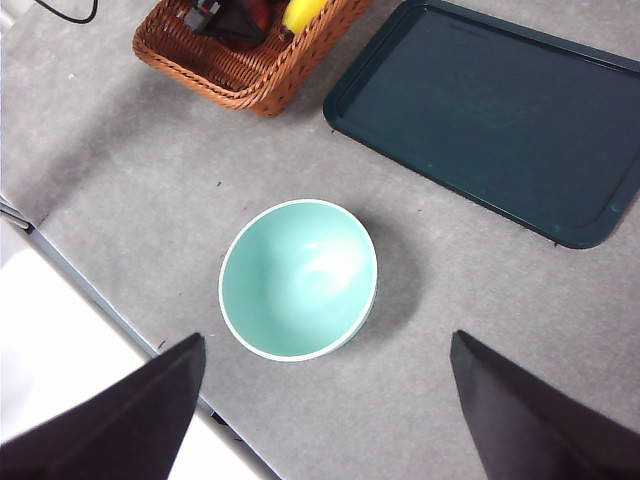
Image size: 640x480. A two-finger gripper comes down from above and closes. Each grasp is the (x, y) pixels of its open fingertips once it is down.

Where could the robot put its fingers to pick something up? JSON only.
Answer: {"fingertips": [[253, 357], [293, 309]]}

